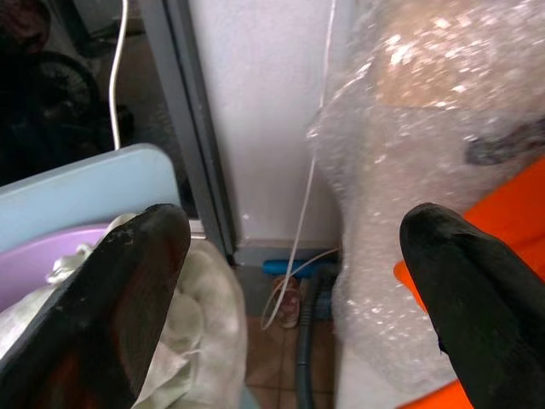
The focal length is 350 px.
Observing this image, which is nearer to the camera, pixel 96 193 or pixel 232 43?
pixel 96 193

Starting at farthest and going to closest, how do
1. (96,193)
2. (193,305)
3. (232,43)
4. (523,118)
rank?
(232,43)
(96,193)
(193,305)
(523,118)

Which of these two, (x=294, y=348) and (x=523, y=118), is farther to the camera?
(x=294, y=348)

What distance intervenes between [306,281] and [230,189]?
336 millimetres

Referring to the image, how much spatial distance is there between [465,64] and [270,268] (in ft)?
2.919

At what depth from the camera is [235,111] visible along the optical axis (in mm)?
801

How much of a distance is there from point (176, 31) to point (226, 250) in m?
0.592

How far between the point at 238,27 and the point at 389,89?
1.848ft

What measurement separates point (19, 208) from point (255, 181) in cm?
58.8

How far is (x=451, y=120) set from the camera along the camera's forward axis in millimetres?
202

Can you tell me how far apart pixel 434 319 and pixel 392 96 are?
0.539ft

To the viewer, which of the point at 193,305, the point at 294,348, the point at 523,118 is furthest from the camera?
the point at 294,348

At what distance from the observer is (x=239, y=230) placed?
102.6cm

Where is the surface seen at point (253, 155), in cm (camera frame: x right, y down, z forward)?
(-5.3, -11.7, 87.1)

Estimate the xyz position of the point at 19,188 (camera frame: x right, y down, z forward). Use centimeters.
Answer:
(-27.5, -1.4, 37.2)

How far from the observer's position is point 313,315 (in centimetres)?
93.1

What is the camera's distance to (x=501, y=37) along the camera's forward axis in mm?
175

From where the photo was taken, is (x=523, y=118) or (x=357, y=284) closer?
(x=523, y=118)

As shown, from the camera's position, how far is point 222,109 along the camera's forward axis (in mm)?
801

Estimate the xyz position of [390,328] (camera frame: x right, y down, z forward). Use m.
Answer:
(0.109, 0.118, 0.324)

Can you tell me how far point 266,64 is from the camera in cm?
72.9

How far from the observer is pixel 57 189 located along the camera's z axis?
0.391m

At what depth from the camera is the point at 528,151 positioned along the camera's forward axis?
19.8cm
